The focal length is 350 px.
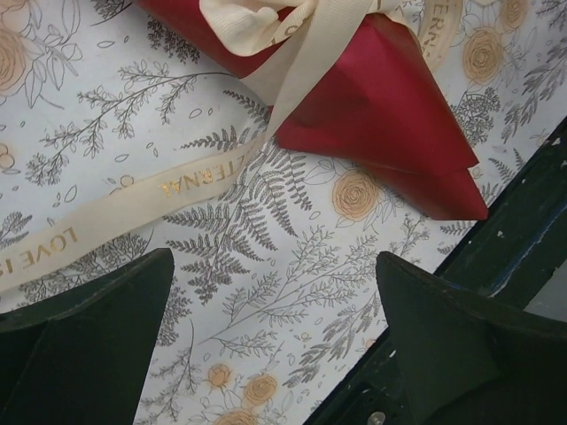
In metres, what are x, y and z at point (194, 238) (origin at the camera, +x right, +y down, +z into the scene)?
(-0.055, 0.015, 0.232)

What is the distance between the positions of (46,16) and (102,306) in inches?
6.77

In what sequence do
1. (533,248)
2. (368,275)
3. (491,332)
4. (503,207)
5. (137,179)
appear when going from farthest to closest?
(533,248)
(503,207)
(368,275)
(137,179)
(491,332)

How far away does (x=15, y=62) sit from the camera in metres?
0.18

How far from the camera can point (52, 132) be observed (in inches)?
7.57

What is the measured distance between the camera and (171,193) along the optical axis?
8.59 inches

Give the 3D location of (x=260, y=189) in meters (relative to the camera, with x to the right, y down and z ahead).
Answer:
(-0.011, -0.018, 0.238)

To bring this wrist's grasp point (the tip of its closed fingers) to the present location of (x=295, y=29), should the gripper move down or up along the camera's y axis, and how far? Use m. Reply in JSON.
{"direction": "up", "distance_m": 0.096}

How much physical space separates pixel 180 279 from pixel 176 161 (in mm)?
80

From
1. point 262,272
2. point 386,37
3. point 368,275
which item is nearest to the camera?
point 386,37

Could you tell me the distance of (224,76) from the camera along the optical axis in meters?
0.21

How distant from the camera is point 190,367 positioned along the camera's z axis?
0.26 metres

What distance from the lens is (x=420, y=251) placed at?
29.6 centimetres

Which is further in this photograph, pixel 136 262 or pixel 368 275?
pixel 368 275

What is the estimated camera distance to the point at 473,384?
2.98 inches

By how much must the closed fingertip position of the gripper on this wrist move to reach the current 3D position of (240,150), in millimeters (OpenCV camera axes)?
(-21, -59, 67)

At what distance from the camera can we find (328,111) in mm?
193

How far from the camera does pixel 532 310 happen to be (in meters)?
0.37

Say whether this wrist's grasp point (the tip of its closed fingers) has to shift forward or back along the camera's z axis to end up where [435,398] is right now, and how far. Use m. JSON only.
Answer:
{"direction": "back", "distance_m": 0.056}

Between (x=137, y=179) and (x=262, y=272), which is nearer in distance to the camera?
(x=137, y=179)

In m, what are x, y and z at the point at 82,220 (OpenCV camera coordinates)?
(-0.116, 0.003, 0.206)

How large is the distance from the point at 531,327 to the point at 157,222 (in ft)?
0.66

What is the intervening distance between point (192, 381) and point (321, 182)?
0.18 metres

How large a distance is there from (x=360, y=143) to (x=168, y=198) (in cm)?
12.2

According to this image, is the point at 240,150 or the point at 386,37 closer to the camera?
the point at 386,37

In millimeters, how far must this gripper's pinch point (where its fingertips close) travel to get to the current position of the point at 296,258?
113

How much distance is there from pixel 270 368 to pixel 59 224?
0.613 feet
